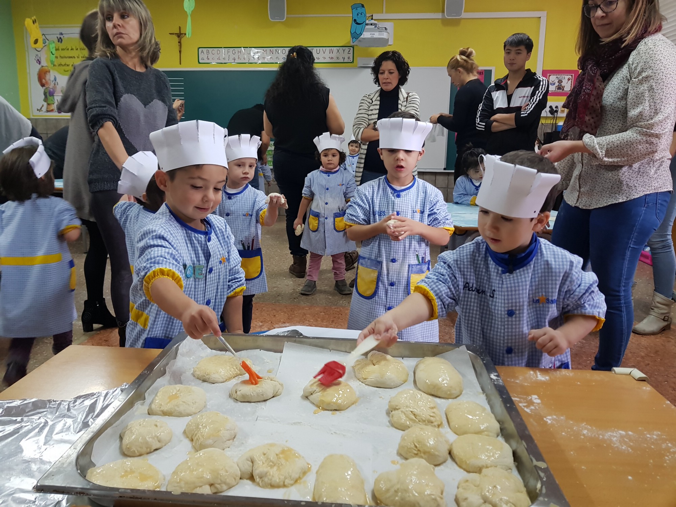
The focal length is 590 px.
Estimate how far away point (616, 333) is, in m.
1.920
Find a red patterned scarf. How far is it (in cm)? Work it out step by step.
Location: (595, 86)
Edges: (565, 137), (646, 26)
Span in the image = √((646 - 565)² + (137 - 26)²) = 137 px
Actual span ≈ 43.5 cm
Distance = focal length · actual span / span in the image = 590 · 43.5 / 137 = 187.3 cm
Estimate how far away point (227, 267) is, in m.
1.687
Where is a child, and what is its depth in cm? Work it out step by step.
Location: (508, 275)
Edges: (490, 357), (540, 156)
Span in the image = √((540 - 490)² + (357 - 156)²) = 207 px
Actual span ≈ 50.0 cm
Distance = focal length · actual span / span in the image = 590 · 50.0 / 207 = 142.5 cm
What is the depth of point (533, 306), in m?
1.449
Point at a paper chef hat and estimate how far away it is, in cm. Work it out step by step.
Location: (513, 188)
Edges: (481, 184), (548, 192)
Span in the image = √((548 - 481)² + (192 - 184)²) = 67 px
Actual span ≈ 15.1 cm
Distance = focal length · actual span / span in the image = 590 · 15.1 / 67 = 133.0 cm
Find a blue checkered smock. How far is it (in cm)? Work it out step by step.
Location: (511, 298)
Edges: (415, 290), (605, 307)
Span in the image = √((605 - 415)² + (307 - 290)²) = 191 px
Actual span ≈ 46.9 cm
Distance = focal length · actual span / span in the image = 590 · 46.9 / 191 = 144.9 cm
